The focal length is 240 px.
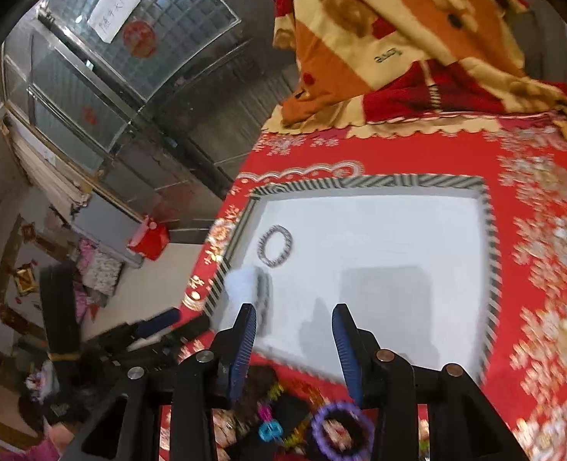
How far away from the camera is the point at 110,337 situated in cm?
16.6

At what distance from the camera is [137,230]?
2306 millimetres

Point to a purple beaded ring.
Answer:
[342, 431]

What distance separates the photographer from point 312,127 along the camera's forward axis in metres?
0.453

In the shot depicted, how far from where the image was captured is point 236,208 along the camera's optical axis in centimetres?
43.5

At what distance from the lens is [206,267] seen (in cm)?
38.7

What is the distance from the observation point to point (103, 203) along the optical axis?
2.074 metres

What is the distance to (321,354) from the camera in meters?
0.221

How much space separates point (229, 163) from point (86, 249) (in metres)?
3.312

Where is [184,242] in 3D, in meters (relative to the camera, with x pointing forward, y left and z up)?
(2.118, 0.935, -0.101)

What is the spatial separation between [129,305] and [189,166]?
200.5 centimetres

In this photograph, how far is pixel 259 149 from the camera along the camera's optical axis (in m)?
0.510

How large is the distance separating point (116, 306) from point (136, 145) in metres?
2.377

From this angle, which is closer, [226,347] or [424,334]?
[226,347]

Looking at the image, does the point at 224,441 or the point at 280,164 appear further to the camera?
the point at 280,164

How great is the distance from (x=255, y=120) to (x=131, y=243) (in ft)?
6.974

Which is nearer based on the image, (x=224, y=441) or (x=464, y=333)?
(x=464, y=333)

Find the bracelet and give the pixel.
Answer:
[275,245]

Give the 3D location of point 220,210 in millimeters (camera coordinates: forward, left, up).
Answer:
(443, 120, 38)

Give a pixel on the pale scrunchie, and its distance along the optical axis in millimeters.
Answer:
[246, 285], 274 millimeters
